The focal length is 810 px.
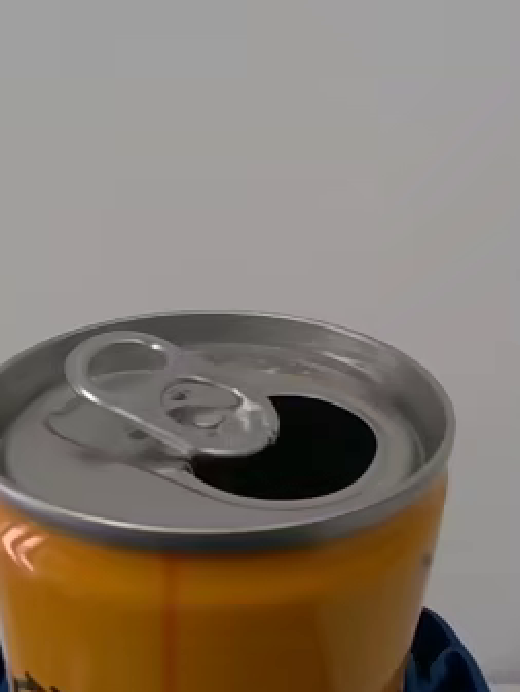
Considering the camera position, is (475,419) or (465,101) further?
(475,419)

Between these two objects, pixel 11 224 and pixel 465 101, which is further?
pixel 11 224

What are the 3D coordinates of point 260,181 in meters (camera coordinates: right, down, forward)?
(0.000, -0.057, 0.282)

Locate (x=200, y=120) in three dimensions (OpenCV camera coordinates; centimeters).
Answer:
(-2.1, -7.9, 27.9)

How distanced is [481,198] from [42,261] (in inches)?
6.22

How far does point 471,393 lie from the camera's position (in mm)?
292

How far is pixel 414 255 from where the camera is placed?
0.28m

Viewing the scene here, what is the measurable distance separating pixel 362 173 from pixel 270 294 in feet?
0.17

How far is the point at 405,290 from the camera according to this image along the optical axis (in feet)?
0.94

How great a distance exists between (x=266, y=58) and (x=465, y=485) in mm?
168

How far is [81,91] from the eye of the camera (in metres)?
0.28

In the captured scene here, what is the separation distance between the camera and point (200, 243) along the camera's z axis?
0.29 meters

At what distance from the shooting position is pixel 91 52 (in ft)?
0.91

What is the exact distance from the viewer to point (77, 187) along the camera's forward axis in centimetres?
28.9

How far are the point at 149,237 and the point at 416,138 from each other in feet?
0.32

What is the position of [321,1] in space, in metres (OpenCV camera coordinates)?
(0.020, -0.114, 0.267)

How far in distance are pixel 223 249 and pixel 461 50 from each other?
0.338 feet

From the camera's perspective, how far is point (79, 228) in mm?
292

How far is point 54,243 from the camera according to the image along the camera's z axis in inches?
11.58

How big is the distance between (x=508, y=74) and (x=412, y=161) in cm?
4.0
